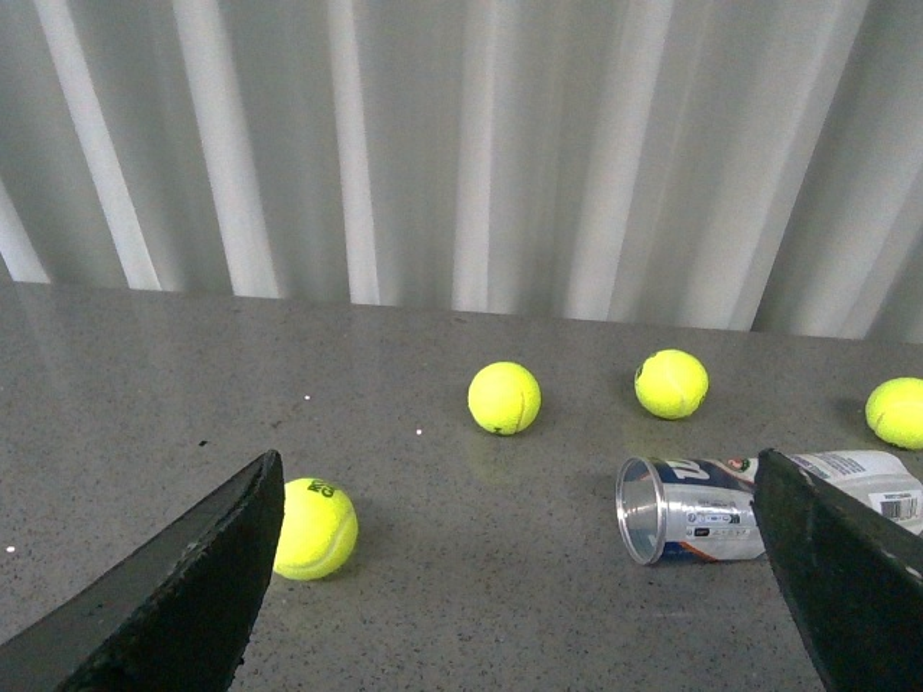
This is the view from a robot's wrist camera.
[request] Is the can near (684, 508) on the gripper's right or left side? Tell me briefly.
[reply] To reach the can near (684, 508), the hand has to go right.
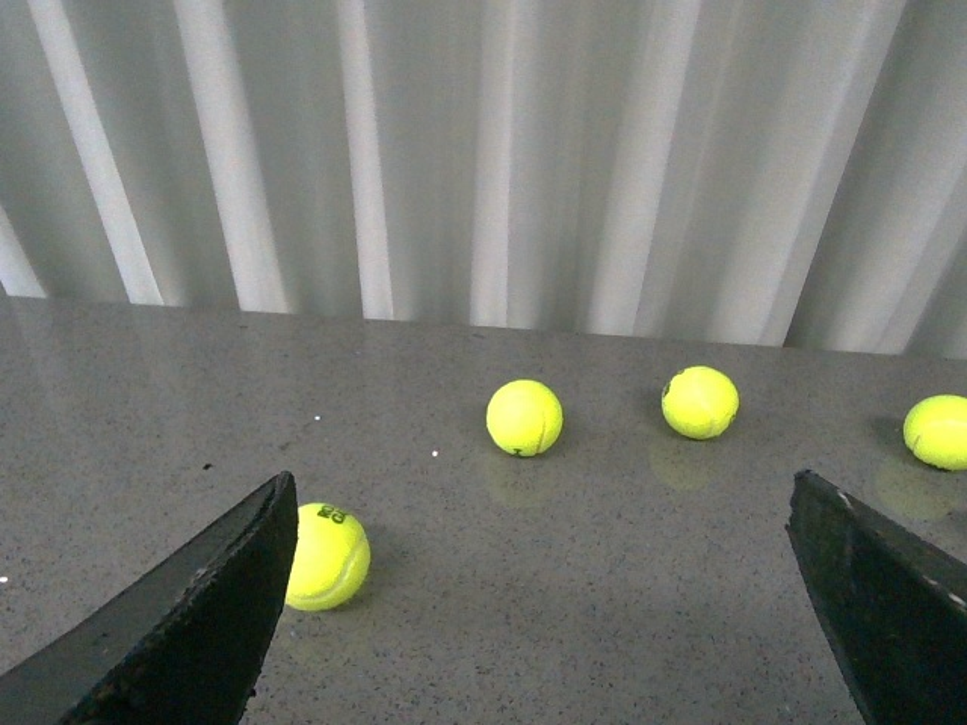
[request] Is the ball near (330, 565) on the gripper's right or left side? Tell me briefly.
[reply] To reach the ball near (330, 565), the hand has to go left.
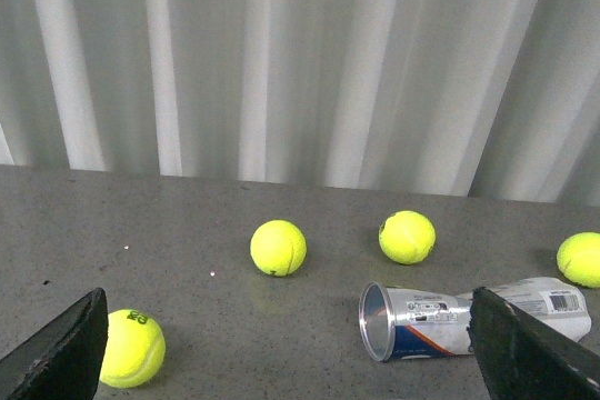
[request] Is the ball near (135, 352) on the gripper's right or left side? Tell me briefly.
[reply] To reach the ball near (135, 352), the hand has to go left.
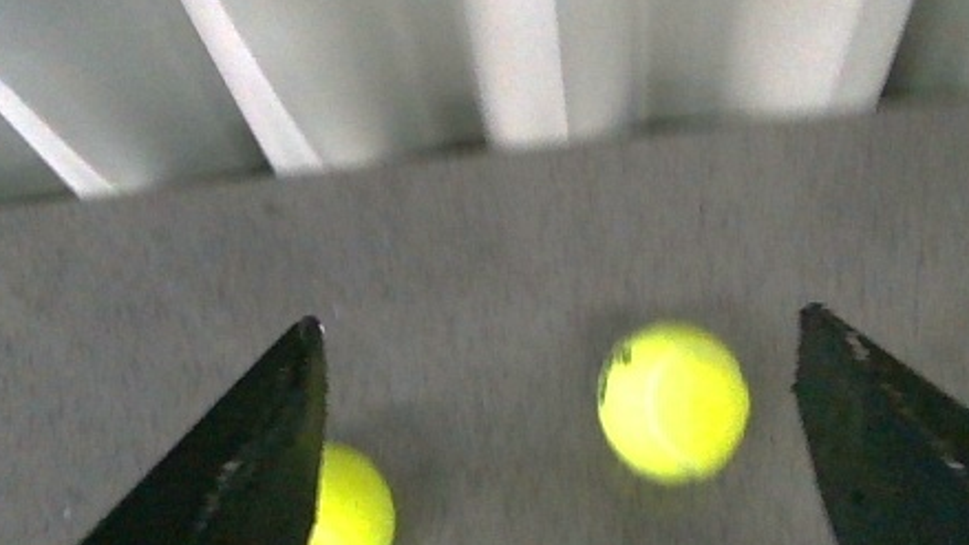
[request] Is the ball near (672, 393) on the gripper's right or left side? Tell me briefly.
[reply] To reach the ball near (672, 393), the hand has to go right.
